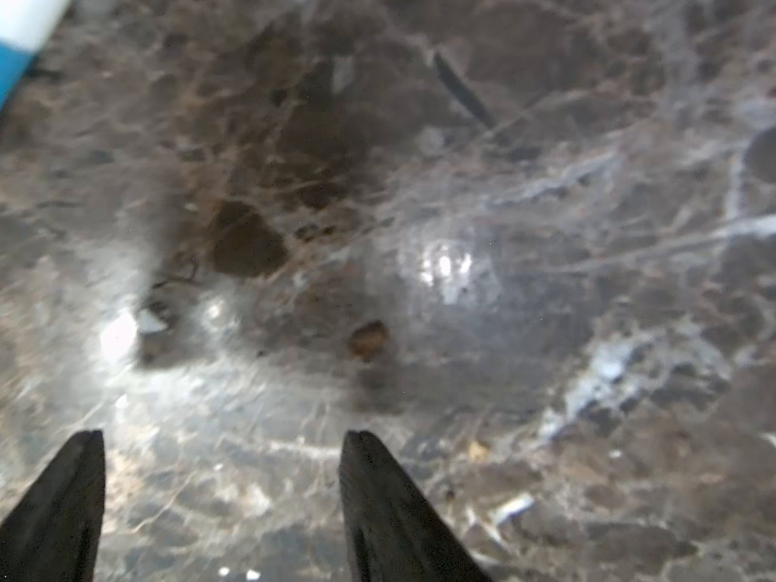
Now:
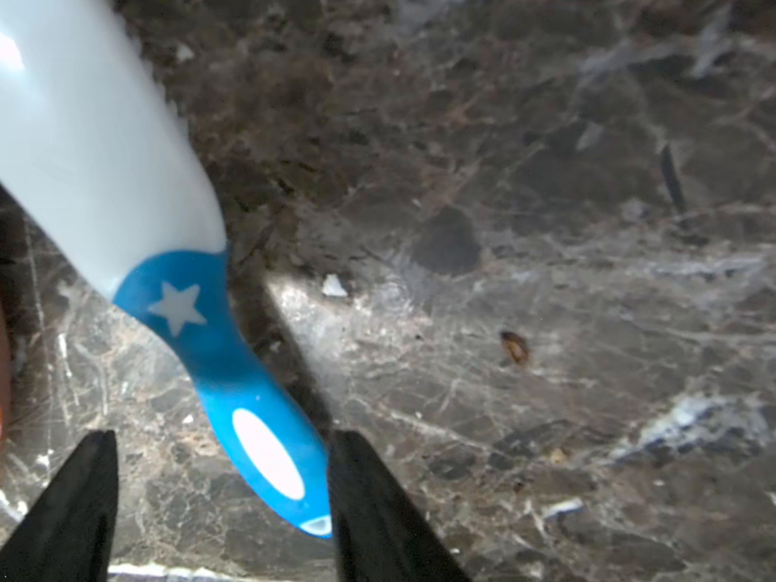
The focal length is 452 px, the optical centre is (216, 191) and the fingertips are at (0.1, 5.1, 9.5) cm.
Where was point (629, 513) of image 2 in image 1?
[596, 498]
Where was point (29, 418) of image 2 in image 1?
out of view
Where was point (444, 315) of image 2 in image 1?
[277, 322]
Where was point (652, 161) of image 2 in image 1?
[428, 77]
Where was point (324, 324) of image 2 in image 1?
[160, 365]
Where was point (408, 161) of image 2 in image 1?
[163, 164]
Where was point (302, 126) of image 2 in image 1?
[42, 162]
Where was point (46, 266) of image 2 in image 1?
out of view
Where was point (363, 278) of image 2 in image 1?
[175, 305]
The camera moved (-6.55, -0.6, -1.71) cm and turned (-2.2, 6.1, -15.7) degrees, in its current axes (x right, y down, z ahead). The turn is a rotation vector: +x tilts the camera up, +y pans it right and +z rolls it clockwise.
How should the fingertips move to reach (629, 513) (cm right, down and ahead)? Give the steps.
In image 1: (596, 498)
Lens distortion: small
With the camera's turn undone = (596, 498) rotated by (2.2, -6.1, 15.7) degrees = (429, 530)
Parallax in x = 429 - 629 = -200 px
Pixels from centre = 429 - 216 = 213 px
Depth = (focal length * move right - pixels from centre * move ahead) / parallax = (452 * (-6.55) - 213 * (-1.71)) / (-200) = (-2960.6 - (-364.23)) / (-200) = -2596.37 / (-200) = 13.0 cm
Right of the camera ≈ 12.0 cm
Down from the camera ≈ 8.7 cm
From the fingertips = (right, down, depth) - fingertips = (12.0, 8.7, 13.0) - (0.1, 5.1, 9.5) = (11.9, 3.6, 3.5) cm
Between the fingers? no
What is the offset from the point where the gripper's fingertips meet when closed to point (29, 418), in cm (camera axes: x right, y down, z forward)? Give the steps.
In image 1: out of view, so can't triangulate
Estimated depth ≈ 15.1 cm
Right of the camera ≈ -6.2 cm
Down from the camera ≈ 7.1 cm
From the fingertips = (right, down, depth) - fingertips = (-6.2, 7.1, 15.1) - (0.1, 5.1, 9.5) = (-6.3, 2.0, 5.6) cm
Between the fingers? no
